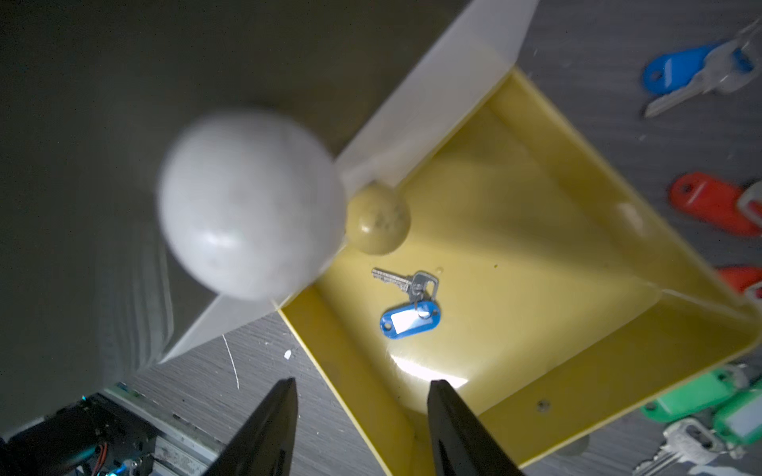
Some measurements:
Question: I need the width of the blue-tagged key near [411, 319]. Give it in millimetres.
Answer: 23 millimetres

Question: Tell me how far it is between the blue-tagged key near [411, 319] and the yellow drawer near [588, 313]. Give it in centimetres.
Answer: 12.0 centimetres

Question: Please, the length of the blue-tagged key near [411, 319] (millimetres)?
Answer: 51 millimetres

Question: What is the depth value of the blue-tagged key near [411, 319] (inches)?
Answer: 8.4 inches

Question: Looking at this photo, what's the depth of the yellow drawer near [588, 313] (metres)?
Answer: 0.180 metres

